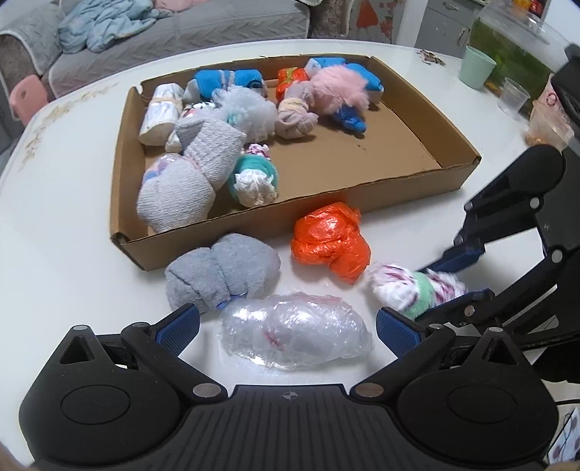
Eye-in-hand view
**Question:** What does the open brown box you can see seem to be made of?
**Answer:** Cardboard

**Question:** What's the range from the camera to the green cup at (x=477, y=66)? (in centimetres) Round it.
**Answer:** approximately 37cm

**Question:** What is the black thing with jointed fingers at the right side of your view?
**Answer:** A robotic hand

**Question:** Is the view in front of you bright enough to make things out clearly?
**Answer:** Yes, the scene is brightly and evenly lit.

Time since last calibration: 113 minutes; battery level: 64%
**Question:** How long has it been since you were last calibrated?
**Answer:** It has been 113 minutes since my last calibration.

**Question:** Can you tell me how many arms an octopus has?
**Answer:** An octopus has eight arms.

